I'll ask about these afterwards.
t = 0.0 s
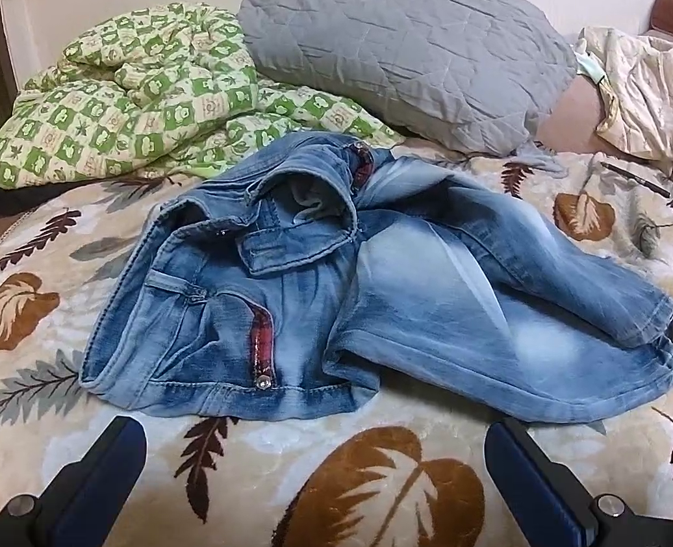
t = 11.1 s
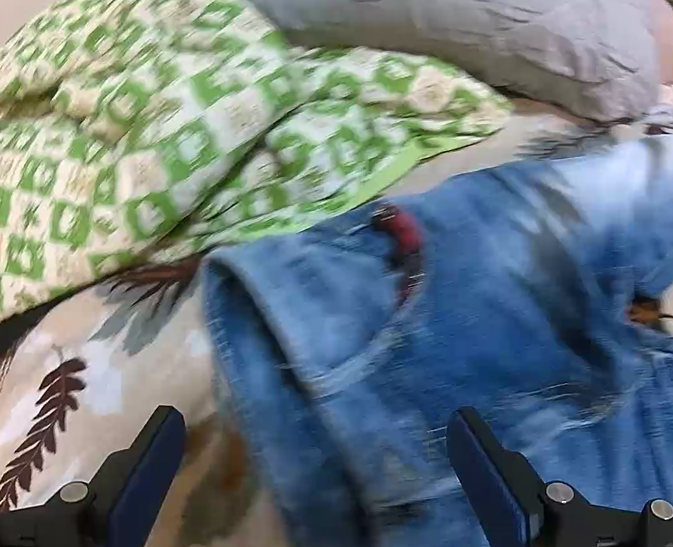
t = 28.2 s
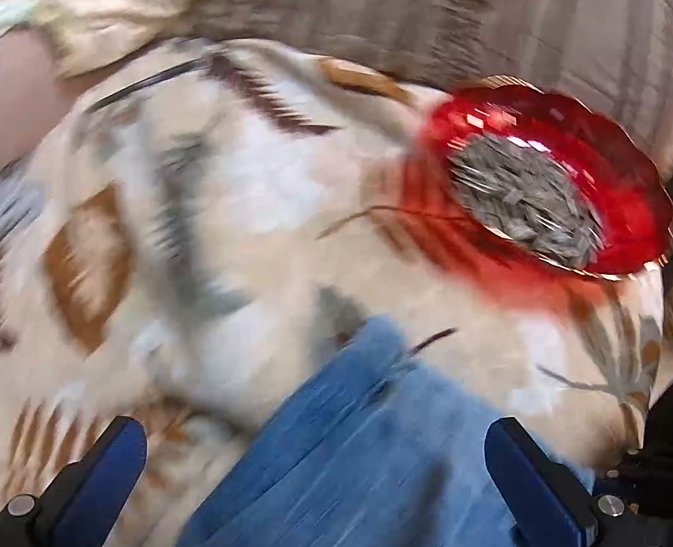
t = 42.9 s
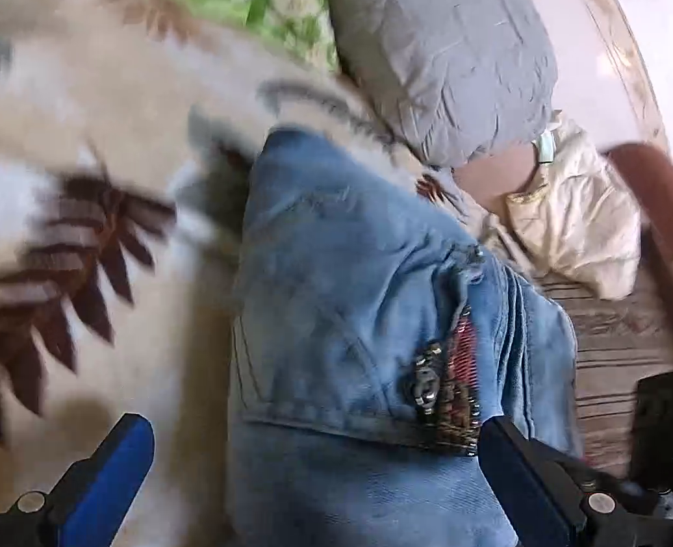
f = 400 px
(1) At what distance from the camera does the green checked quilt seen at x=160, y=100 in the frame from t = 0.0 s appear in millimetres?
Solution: 512
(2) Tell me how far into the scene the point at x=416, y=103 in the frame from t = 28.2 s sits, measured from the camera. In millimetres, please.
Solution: 321
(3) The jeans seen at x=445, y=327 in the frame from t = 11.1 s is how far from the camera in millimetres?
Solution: 215
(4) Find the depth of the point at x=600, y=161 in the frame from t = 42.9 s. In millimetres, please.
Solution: 745
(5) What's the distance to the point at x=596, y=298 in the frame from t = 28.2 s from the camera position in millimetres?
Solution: 238
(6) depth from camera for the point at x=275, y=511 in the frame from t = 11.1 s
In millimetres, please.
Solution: 183
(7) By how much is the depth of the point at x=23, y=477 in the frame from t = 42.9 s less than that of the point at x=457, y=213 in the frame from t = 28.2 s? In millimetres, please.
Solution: 197
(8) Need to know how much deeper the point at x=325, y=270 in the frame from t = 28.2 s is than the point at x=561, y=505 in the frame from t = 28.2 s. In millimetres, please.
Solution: 198
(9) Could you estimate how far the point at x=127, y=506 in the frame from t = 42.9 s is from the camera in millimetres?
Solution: 82
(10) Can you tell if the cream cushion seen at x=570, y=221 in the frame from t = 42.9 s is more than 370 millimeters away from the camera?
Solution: Yes
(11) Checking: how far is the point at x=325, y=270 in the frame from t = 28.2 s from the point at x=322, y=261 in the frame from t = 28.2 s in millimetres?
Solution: 8
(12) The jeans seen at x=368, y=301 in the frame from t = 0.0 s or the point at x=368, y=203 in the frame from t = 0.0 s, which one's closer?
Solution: jeans seen at x=368, y=301 in the frame from t = 0.0 s
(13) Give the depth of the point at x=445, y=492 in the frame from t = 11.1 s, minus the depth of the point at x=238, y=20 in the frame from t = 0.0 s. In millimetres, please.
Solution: -456
